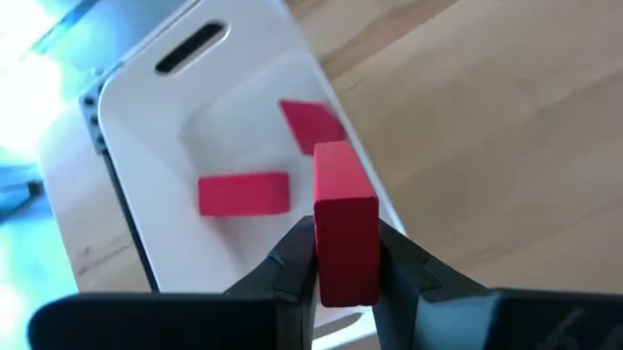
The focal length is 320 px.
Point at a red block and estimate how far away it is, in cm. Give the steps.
Position in the image: (345, 197)
Endpoints: (316, 225), (378, 222)
Apparent span = √((378 − 316)² + (225 − 222)²) = 62 px
Physical span ≈ 1.5 cm
Distance from the camera = focal length × physical span / apparent span = 320 × 1.5 / 62 = 7.7 cm
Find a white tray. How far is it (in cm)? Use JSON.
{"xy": [193, 124], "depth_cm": 27.2}
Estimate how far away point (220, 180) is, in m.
0.228
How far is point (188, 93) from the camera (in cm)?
24.5
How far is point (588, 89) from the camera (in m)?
0.183
